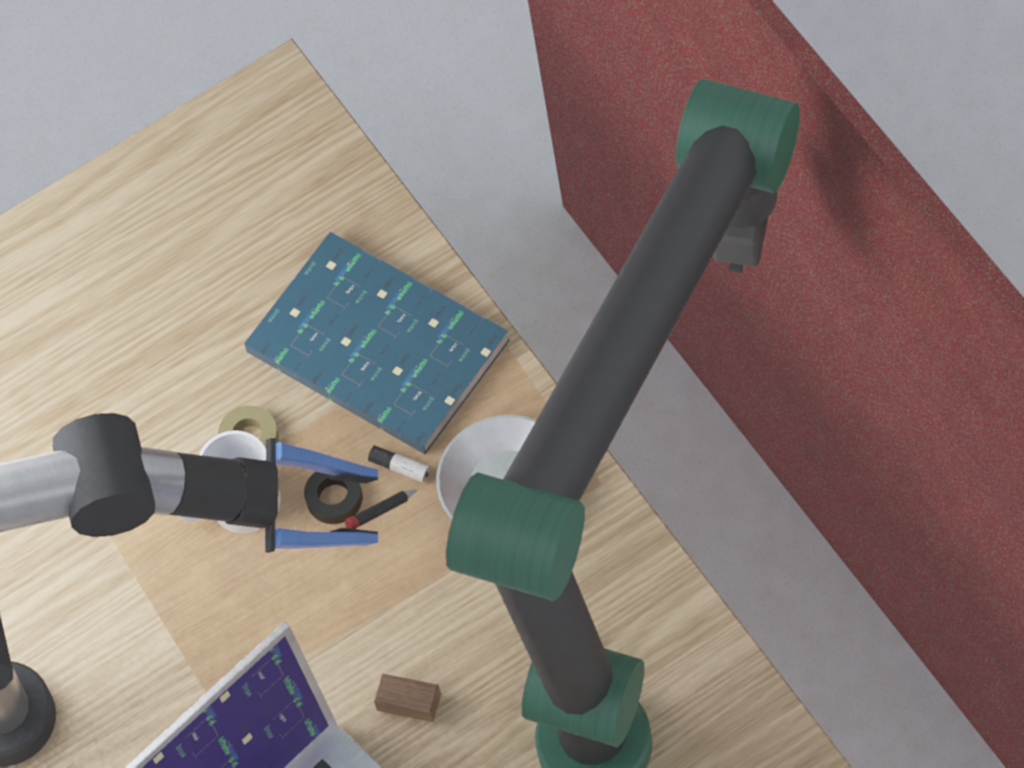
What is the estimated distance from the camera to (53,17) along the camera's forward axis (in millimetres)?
5495

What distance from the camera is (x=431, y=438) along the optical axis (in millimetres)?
4341

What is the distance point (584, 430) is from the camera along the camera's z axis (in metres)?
3.644

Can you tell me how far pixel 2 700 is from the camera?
13.593ft

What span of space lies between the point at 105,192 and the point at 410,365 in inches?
16.60

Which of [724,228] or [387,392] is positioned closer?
[724,228]

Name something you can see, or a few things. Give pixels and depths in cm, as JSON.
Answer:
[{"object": "marker", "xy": [379, 509], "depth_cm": 404.5}, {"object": "block", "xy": [407, 697], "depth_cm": 418.8}]

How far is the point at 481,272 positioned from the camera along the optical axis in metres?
5.253

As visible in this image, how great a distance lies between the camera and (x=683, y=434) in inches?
201.57

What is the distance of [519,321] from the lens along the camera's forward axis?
205.33 inches

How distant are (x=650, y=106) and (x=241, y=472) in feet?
2.948

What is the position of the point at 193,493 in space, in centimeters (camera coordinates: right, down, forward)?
(-30.2, 10.4, 390.0)

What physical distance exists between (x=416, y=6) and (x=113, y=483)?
1741mm

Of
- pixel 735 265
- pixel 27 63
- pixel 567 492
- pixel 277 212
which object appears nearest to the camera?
pixel 567 492

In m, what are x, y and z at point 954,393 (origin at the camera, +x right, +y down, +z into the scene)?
(0.452, 0.010, 4.199)

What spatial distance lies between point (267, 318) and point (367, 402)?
0.502 feet

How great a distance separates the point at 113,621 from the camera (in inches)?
168.86

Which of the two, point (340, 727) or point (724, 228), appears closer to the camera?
point (724, 228)
